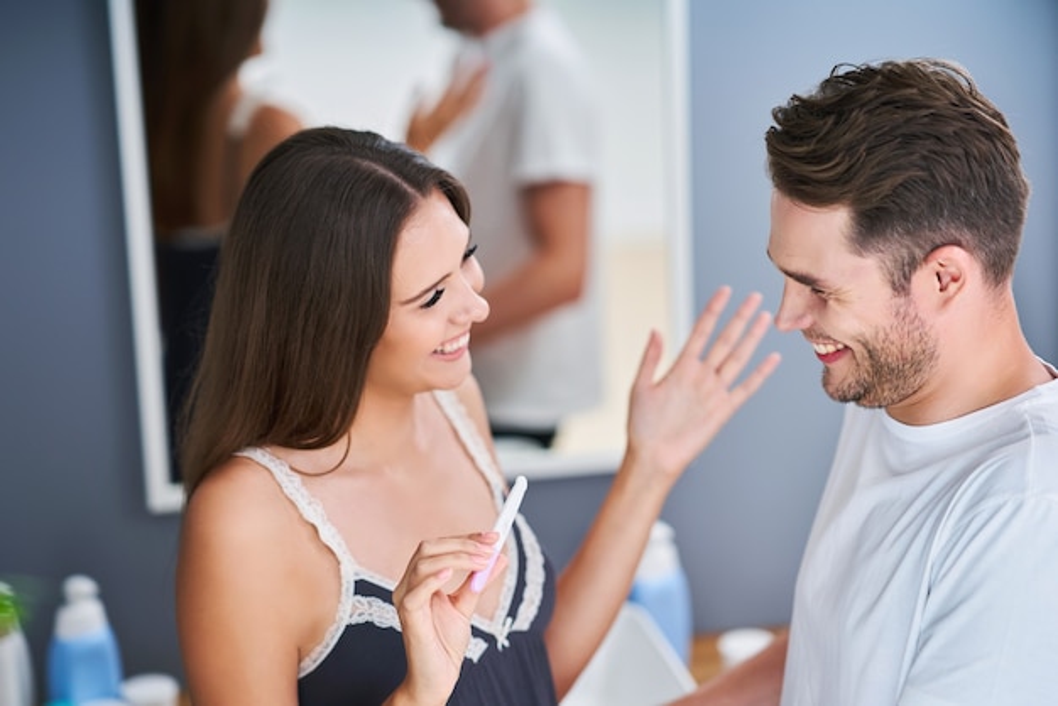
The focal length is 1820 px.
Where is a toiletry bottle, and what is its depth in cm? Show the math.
Pixel: (665, 590)
Edge pixels: (654, 522), (685, 662)
Apparent size = sqrt((685 - 654)^2 + (662 - 522)^2) = 143 px
Actual size ≈ 18.2 cm
Depth = focal length * actual size / apparent size = 1820 * 18.2 / 143 = 231.6 cm
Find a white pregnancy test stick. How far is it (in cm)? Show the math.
Pixel: (502, 531)
Edge pixels: (475, 591), (524, 477)
Apparent size = sqrt((524 - 475)^2 + (591 - 477)^2) = 124 px
Actual size ≈ 10.3 cm
Depth = focal length * actual size / apparent size = 1820 * 10.3 / 124 = 151.2 cm
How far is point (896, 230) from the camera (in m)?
1.497
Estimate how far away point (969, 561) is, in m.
1.417
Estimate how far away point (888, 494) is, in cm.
156.9
